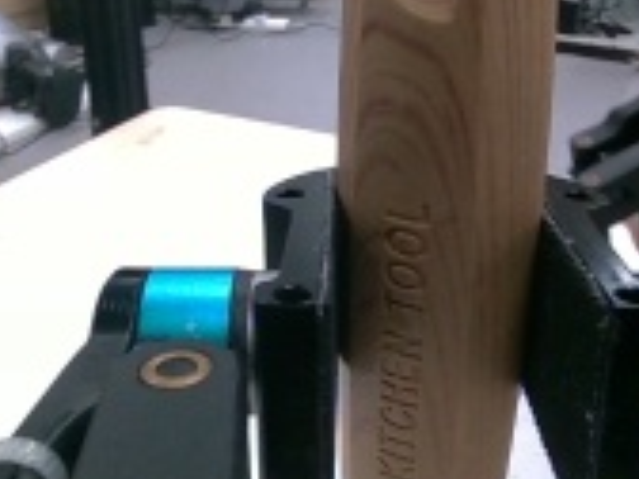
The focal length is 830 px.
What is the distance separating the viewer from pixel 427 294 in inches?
3.73

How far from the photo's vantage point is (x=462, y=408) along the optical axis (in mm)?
101

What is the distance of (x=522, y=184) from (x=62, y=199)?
1.721 feet

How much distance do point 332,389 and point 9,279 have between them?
436mm

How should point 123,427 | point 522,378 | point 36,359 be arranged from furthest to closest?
point 36,359 → point 522,378 → point 123,427

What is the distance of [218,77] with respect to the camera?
2909 millimetres

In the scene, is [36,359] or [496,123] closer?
[496,123]

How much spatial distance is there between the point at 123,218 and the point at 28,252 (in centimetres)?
6.7

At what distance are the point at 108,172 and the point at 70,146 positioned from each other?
6.013ft

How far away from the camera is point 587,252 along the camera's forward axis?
8.6 centimetres

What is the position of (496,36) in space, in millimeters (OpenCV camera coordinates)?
(18, -21, 83)

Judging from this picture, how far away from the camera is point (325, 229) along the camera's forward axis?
0.305 feet

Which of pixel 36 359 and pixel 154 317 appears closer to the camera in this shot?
pixel 154 317

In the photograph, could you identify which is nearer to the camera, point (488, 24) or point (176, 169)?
point (488, 24)

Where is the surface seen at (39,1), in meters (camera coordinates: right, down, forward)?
(-1.113, -0.950, 3.286)

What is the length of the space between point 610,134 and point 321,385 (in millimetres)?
228

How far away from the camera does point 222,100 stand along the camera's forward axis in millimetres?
2702

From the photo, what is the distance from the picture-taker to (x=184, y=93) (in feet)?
9.105

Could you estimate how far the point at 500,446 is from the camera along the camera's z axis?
0.111m

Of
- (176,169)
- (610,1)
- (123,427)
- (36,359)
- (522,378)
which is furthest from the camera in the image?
(610,1)

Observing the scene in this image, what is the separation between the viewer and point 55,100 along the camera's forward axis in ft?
7.911

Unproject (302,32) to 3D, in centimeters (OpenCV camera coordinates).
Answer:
(-7.0, -87.4, 344.9)

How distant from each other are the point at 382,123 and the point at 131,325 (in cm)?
3.4
